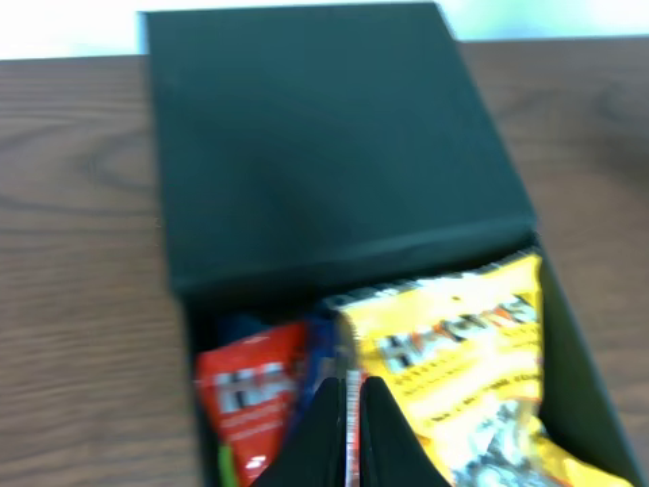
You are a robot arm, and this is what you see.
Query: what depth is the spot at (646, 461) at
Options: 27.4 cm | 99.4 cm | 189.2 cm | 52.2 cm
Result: 27.4 cm
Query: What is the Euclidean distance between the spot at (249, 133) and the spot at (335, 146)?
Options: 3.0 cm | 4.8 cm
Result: 4.8 cm
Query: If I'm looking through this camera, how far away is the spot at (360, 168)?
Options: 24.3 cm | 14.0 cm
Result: 24.3 cm
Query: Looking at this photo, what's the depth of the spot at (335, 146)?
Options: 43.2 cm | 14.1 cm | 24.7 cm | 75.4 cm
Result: 24.7 cm
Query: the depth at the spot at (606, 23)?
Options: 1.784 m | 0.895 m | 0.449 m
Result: 0.449 m
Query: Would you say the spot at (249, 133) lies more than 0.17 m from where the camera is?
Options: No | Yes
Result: Yes
